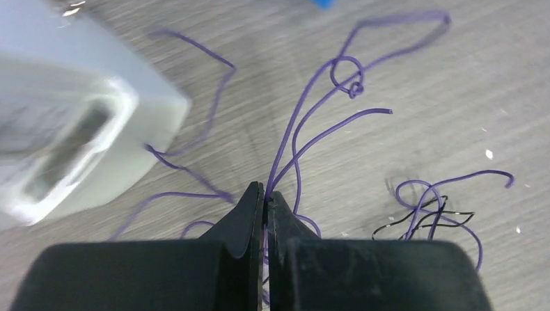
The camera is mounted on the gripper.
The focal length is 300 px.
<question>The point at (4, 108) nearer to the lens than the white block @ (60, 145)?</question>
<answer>yes</answer>
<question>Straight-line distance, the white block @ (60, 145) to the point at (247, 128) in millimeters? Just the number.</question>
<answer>104</answer>
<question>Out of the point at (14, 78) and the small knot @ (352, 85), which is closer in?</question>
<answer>point at (14, 78)</answer>
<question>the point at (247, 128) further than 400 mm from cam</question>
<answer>no</answer>
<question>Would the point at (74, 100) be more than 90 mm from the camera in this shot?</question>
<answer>yes</answer>
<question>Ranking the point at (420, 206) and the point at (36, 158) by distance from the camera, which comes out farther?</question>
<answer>point at (420, 206)</answer>
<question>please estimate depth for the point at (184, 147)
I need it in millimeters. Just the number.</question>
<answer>198</answer>
